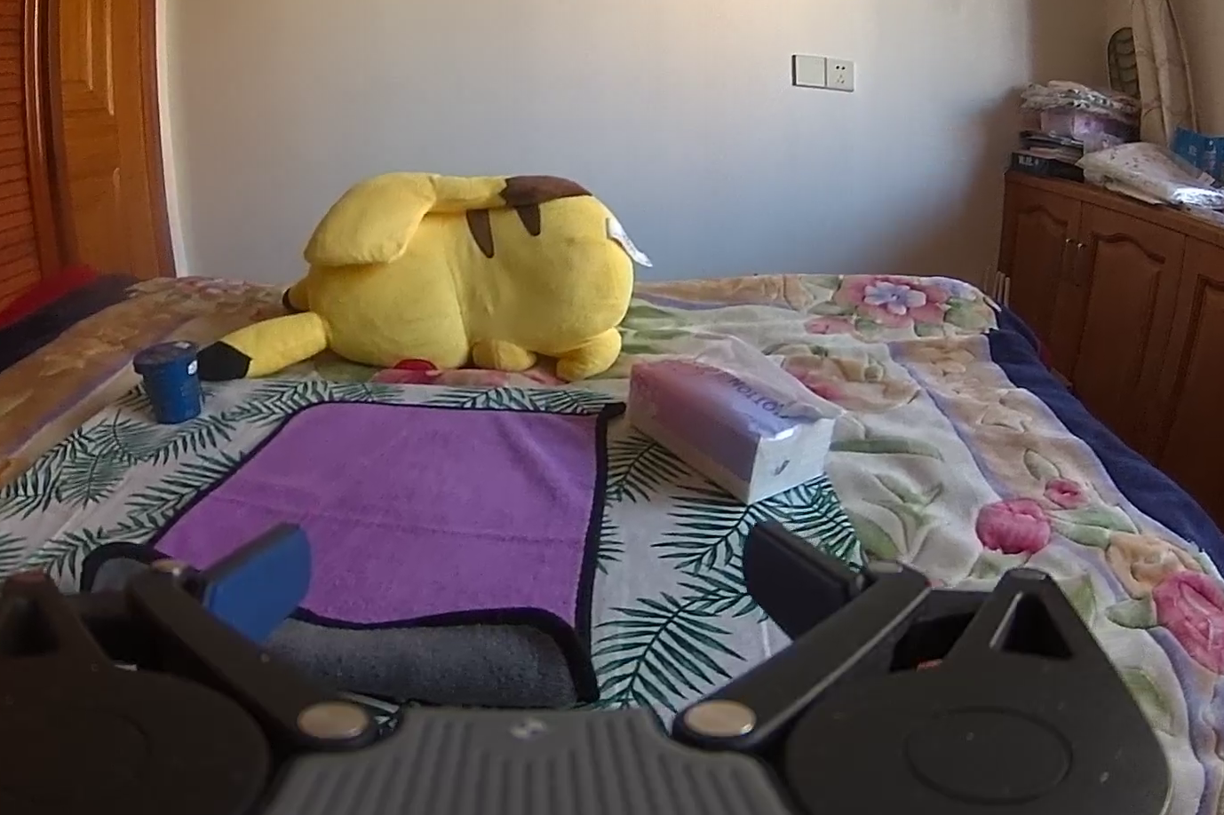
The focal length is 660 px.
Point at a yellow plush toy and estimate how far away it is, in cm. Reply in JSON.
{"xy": [445, 270], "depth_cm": 73.0}
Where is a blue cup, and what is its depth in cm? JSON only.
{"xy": [169, 374], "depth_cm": 55.6}
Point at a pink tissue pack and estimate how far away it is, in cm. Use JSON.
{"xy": [751, 430], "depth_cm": 43.5}
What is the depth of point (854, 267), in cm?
163.8
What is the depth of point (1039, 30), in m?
1.255
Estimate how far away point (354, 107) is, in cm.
169.1
